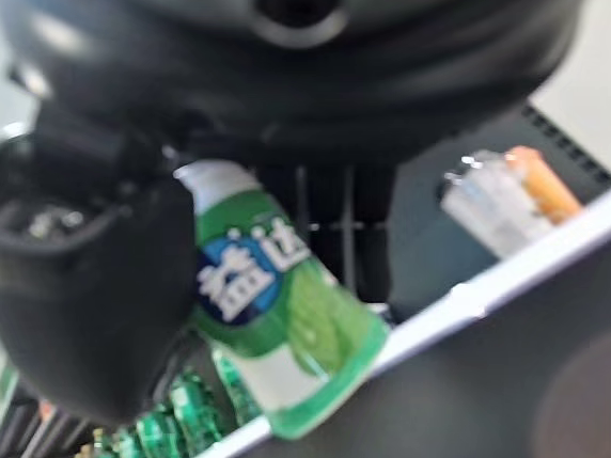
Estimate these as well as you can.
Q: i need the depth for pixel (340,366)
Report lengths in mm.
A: 74
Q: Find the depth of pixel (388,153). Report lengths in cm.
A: 6.5
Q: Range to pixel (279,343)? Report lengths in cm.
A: 7.4
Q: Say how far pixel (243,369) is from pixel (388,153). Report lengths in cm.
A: 5.9
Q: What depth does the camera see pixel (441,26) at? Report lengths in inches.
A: 1.8
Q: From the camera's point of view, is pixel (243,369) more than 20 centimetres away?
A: No
